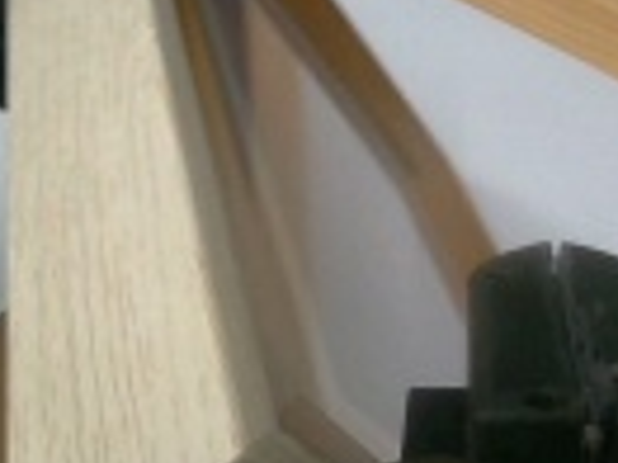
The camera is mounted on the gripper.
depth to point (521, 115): 0.40 meters
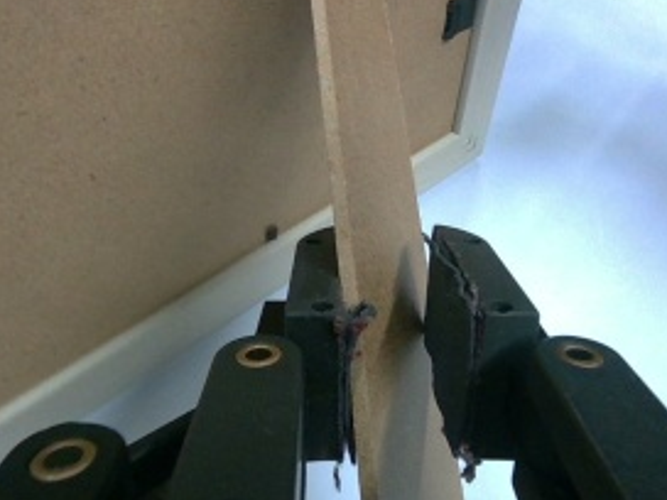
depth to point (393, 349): 0.09 meters
